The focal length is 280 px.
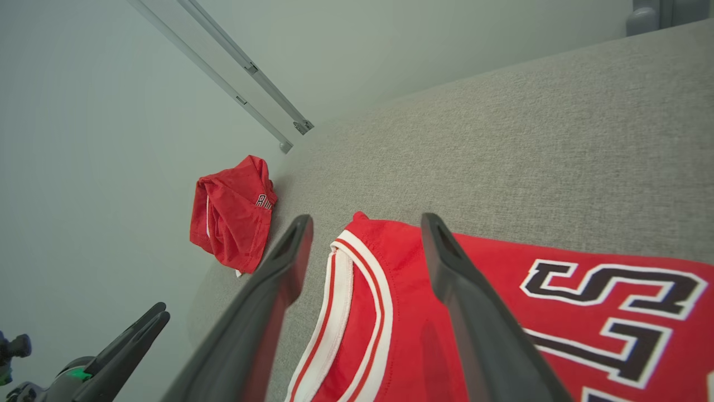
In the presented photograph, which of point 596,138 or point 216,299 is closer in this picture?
point 596,138

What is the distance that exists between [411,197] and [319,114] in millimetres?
758

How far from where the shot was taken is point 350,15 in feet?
1.984

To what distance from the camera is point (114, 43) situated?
0.637 meters

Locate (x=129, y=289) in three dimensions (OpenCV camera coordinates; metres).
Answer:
(-0.557, 0.220, 0.653)

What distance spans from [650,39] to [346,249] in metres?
0.310

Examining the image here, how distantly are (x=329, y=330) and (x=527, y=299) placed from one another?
0.435 feet

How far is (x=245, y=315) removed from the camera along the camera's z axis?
0.218 ft

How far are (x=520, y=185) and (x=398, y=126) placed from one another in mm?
189

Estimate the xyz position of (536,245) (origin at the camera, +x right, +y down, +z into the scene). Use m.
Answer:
(0.110, 0.028, 0.165)

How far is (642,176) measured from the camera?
6.10 inches

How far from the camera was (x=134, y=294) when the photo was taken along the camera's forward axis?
659mm

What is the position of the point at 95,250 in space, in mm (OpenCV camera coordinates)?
(-606, 119, 612)

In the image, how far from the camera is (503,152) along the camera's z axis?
22.6 centimetres

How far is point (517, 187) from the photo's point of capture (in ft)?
0.655

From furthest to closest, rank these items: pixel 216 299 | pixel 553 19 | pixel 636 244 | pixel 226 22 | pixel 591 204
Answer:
pixel 226 22, pixel 553 19, pixel 216 299, pixel 591 204, pixel 636 244

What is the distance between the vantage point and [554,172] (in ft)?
0.621

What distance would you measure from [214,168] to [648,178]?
2.843 ft

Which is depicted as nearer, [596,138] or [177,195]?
[596,138]

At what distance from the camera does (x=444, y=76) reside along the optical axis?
0.635 meters

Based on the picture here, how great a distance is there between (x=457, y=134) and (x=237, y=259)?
11.93 inches

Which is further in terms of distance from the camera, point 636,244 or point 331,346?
point 331,346

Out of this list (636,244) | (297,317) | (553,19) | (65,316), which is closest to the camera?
(636,244)
